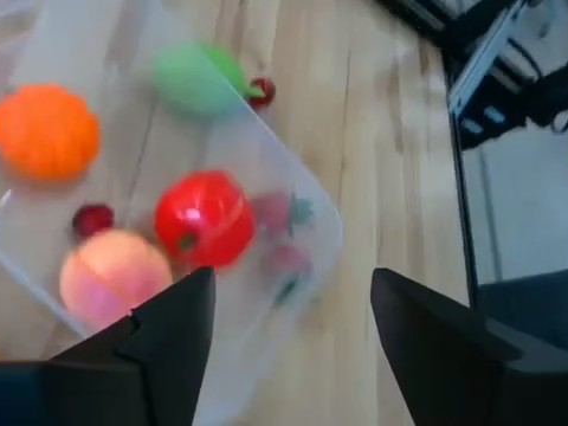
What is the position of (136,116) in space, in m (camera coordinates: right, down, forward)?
(-0.103, -0.067, 0.261)

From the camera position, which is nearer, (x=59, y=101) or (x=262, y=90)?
(x=59, y=101)

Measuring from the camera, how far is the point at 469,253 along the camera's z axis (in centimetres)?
44.9

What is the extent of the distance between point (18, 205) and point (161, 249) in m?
0.083

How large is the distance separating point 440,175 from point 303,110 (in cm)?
20.4

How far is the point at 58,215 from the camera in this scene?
0.697 ft

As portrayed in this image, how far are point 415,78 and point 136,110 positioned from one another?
381 mm

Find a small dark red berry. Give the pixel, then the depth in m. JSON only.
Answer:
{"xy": [91, 219], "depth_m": 0.199}

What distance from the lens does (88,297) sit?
0.555 feet

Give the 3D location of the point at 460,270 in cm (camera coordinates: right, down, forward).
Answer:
(19.4, 6.3, 43.1)

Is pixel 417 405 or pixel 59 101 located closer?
pixel 417 405

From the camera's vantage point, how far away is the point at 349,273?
1.092 ft

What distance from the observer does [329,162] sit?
0.361m

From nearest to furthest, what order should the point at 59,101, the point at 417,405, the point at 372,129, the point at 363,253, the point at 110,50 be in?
1. the point at 417,405
2. the point at 59,101
3. the point at 110,50
4. the point at 363,253
5. the point at 372,129

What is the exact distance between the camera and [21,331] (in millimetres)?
186

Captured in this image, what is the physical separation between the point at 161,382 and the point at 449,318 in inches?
2.14

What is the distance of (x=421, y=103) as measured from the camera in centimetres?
49.4

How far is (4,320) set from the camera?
183 millimetres
